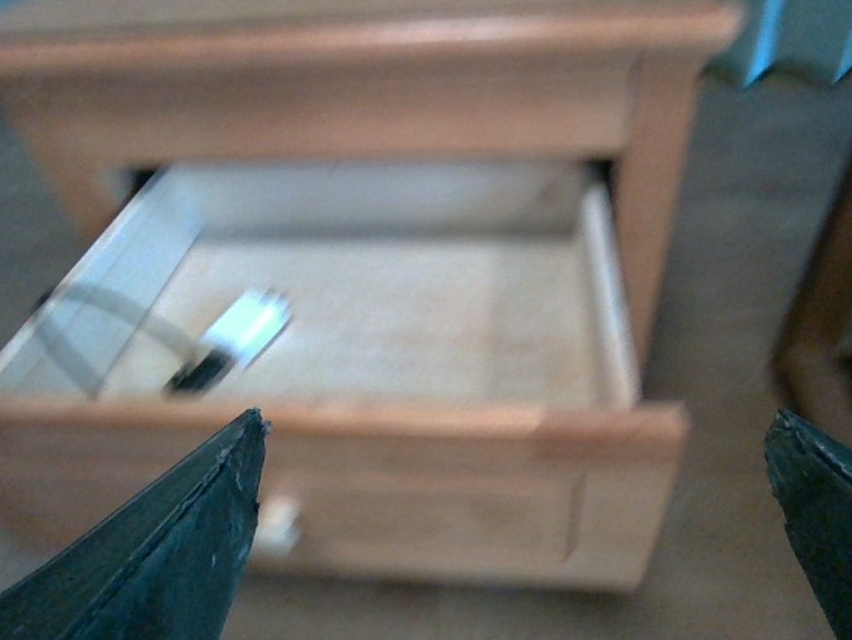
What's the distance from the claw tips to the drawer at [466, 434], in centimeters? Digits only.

14.7

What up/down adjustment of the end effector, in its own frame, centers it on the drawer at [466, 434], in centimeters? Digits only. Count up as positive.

-10.3

